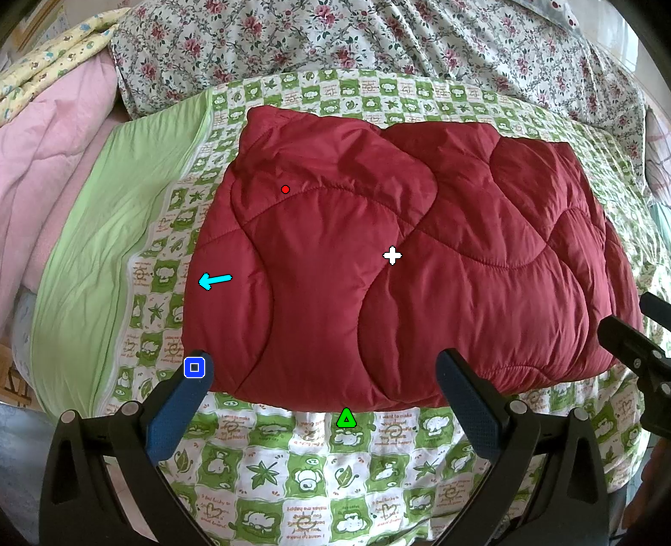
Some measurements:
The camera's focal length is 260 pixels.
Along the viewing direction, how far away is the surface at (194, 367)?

3.3 in

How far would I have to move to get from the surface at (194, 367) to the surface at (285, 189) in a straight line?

6.7 in

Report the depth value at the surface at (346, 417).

8.6 in

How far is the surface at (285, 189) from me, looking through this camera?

8.5 in

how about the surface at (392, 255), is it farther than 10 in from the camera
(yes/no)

No

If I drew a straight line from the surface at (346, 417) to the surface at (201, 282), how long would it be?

6.9 in

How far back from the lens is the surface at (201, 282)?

7.5 in

